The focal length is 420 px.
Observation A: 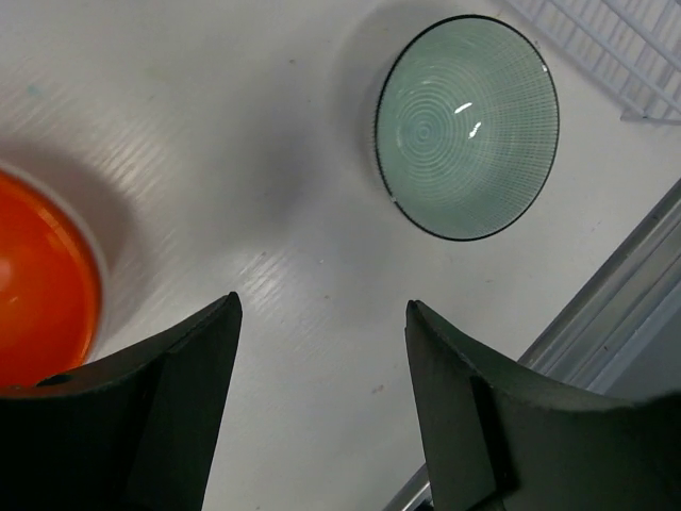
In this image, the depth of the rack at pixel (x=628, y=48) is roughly 30.5 centimeters.
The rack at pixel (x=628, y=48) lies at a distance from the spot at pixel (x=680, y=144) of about 10.1 centimeters.
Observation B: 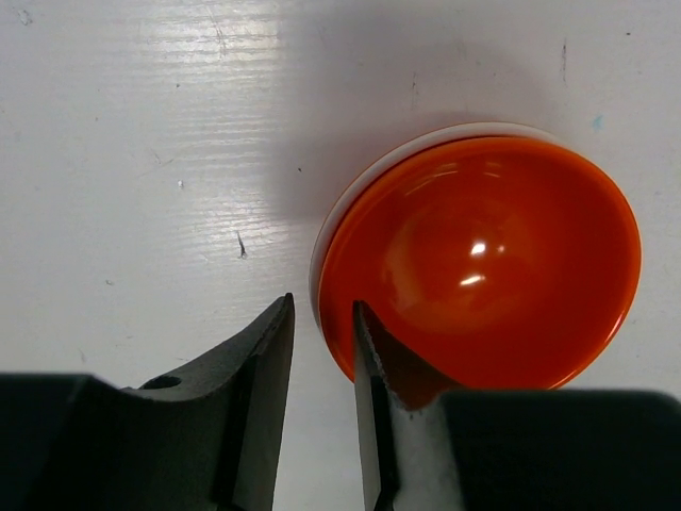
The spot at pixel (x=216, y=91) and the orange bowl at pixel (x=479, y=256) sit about 12.9 centimeters from each other.
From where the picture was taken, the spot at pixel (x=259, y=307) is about 21.5 centimeters away.
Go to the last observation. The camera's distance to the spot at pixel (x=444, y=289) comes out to 18.0 centimeters.
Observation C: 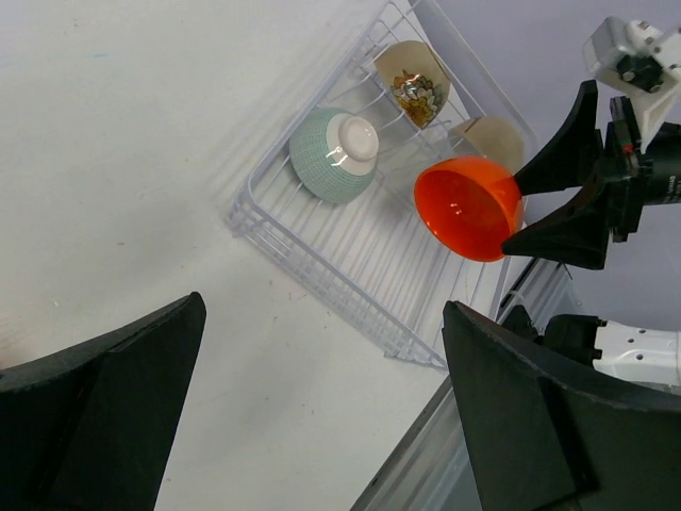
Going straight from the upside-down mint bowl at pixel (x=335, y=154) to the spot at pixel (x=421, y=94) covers 14.6 centimeters.
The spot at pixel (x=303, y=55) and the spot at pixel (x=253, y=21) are 7.2 centimeters apart.
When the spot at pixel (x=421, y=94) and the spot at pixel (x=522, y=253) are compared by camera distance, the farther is the spot at pixel (x=421, y=94).
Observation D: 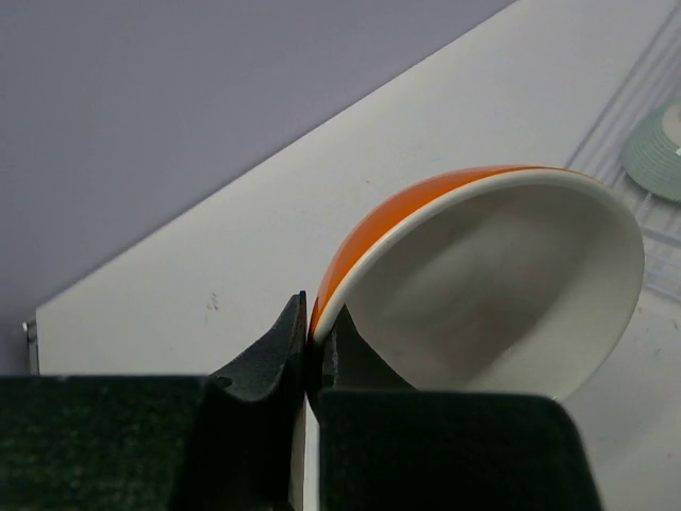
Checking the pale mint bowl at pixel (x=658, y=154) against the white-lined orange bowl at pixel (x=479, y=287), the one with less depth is the white-lined orange bowl.
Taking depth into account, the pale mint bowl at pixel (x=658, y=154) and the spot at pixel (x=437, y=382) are 34.5 centimeters apart.
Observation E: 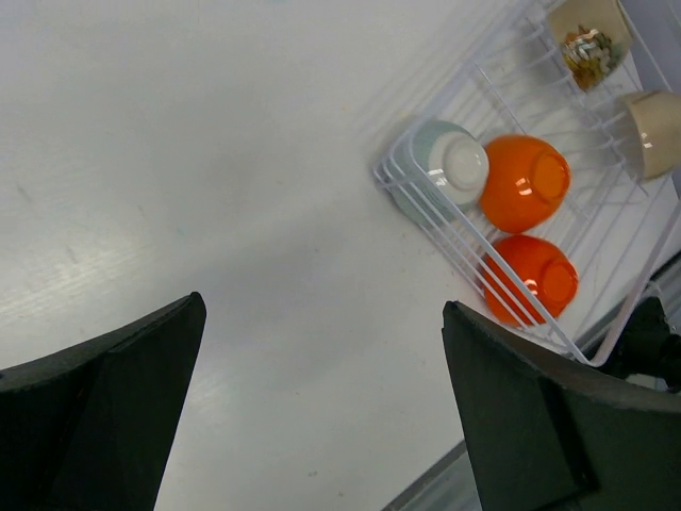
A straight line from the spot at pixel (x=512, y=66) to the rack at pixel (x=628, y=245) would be 32.0 centimeters long.
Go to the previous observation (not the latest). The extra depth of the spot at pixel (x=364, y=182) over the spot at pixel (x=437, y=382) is 35.8 centimeters.
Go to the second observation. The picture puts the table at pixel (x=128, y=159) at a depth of 17.9 centimeters.
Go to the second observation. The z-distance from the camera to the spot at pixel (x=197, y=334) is 22.1 centimeters.
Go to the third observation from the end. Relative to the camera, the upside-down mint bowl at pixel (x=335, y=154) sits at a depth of 43.7 centimeters.
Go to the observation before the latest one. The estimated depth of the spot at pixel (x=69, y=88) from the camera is 43.1 centimeters.
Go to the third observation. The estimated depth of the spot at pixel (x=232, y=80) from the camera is 46.3 centimeters.
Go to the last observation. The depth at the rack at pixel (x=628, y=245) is 61.5 centimeters.
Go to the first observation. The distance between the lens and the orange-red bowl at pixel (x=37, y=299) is 19.3 centimeters.
